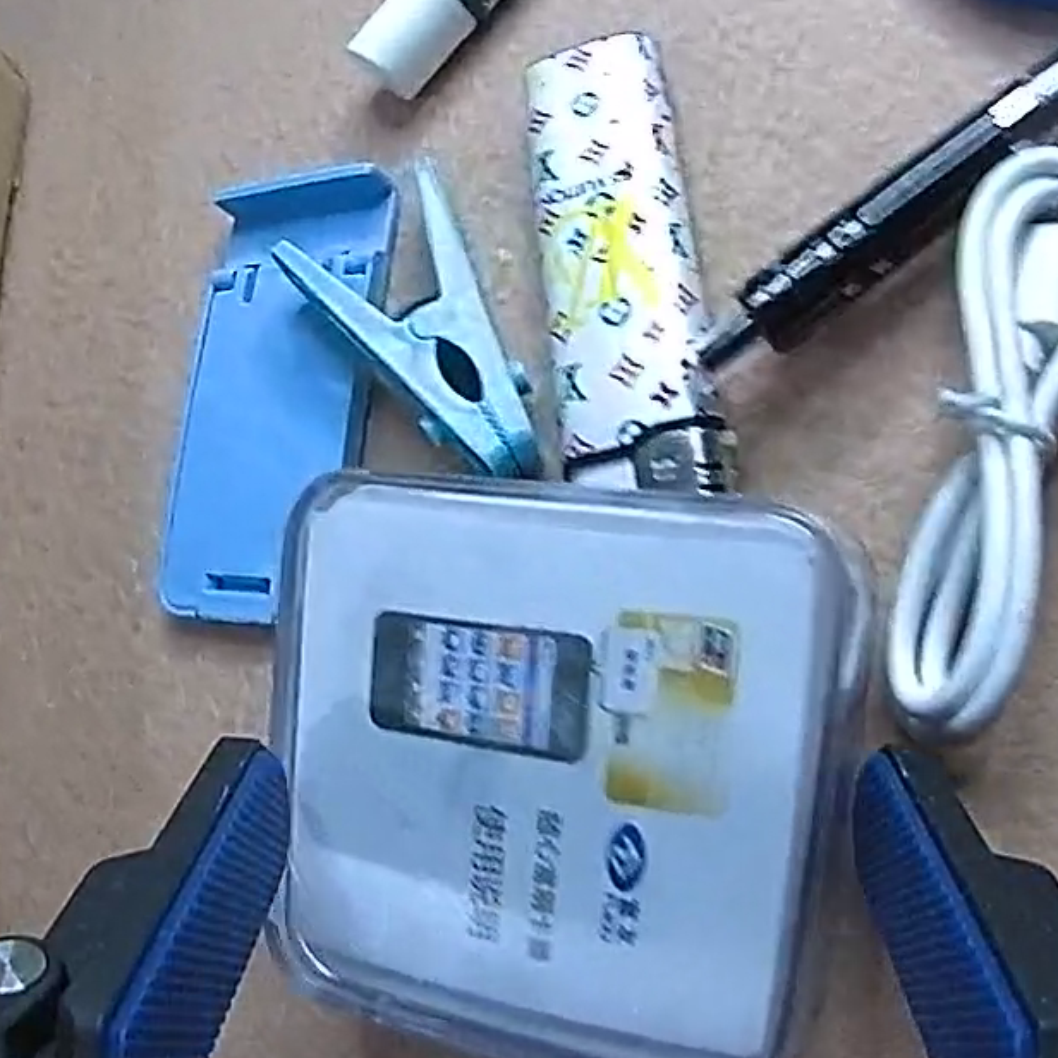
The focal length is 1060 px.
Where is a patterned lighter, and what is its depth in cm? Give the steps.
Position in the image: (620, 251)
Endpoints: (542, 279), (697, 259)
Span in pixels = sqrt((697 - 542)**2 + (279 - 259)**2) = 156 px
Real span ~ 2.3 cm
Distance = focal length * real span / span in pixels = 1060 * 2.3 / 156 = 15.6 cm
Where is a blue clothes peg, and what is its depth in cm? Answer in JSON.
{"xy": [430, 358], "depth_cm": 15.1}
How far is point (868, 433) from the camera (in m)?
0.14
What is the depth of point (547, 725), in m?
0.11
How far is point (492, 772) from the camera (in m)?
0.12
